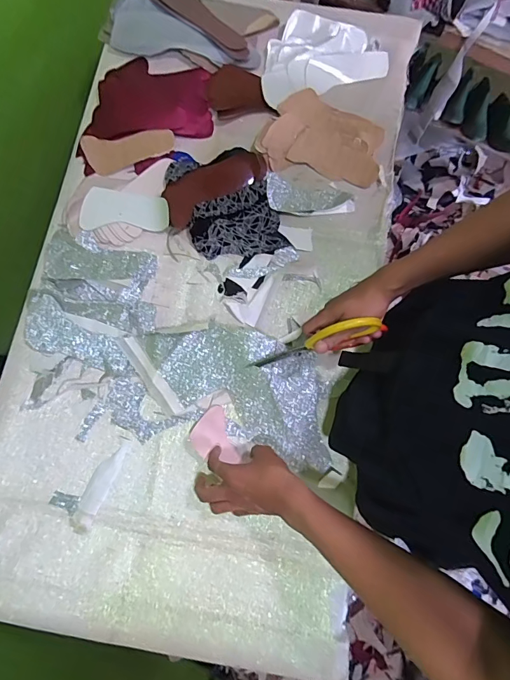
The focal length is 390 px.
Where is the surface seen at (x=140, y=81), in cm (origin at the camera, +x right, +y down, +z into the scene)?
(-21.8, -49.5, 75.2)

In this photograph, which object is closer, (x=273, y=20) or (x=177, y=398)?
(x=177, y=398)

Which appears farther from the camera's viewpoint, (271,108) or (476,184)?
(476,184)

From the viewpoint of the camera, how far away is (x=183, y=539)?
610 millimetres

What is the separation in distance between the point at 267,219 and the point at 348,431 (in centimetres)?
40.1

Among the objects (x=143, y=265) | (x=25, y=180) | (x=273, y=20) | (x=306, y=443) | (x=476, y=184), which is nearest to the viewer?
(x=306, y=443)

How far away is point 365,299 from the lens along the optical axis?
0.51m

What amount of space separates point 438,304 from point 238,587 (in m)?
0.49

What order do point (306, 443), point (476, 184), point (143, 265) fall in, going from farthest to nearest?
1. point (476, 184)
2. point (143, 265)
3. point (306, 443)

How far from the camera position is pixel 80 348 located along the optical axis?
655 mm

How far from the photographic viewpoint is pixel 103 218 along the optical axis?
27.45 inches

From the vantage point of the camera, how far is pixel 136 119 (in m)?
0.73

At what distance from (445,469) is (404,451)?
0.06 metres

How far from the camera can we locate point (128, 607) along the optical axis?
576mm

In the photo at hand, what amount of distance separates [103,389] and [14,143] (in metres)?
0.82

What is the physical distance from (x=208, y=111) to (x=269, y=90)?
0.12 m

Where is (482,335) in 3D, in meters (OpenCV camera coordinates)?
(0.190, -0.003, 0.329)

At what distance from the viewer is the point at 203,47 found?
0.76 m

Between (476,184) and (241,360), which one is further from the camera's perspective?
(476,184)

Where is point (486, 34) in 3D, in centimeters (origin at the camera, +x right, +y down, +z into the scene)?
(55.6, -73.5, 94.7)

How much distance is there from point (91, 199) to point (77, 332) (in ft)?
0.78

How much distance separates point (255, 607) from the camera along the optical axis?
1.905ft

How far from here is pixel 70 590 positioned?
578mm
